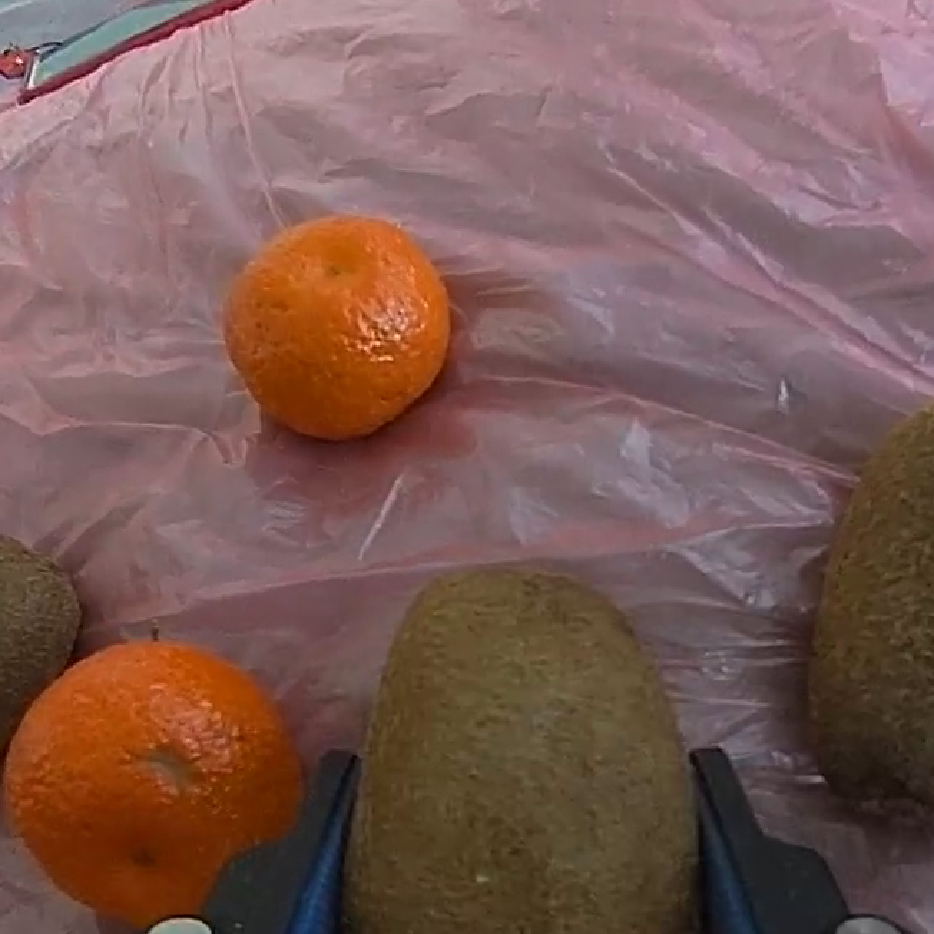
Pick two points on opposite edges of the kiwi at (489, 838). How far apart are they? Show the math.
Real size ≈ 3.9 cm
Endpoints: (351, 829), (697, 852)
Size in pixels = sqrt((697 - 351)^2 + (852 - 829)^2) = 347 px
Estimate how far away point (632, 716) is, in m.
0.099
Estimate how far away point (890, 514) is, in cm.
12.6
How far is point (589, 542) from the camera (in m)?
0.149
